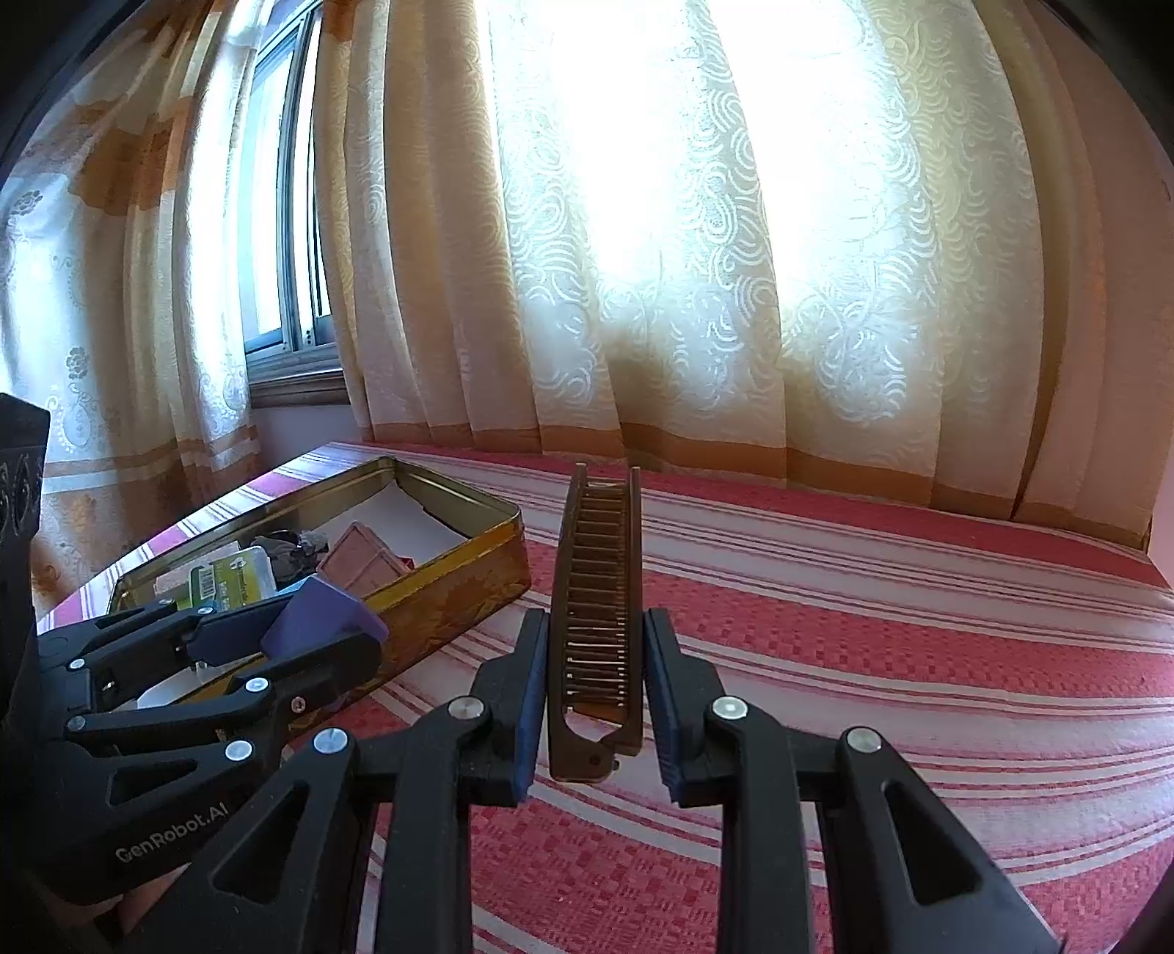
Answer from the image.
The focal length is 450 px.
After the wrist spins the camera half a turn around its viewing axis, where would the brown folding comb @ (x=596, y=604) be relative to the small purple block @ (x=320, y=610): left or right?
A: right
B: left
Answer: B: left
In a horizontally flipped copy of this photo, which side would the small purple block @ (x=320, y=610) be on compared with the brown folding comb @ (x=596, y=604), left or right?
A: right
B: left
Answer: A: right
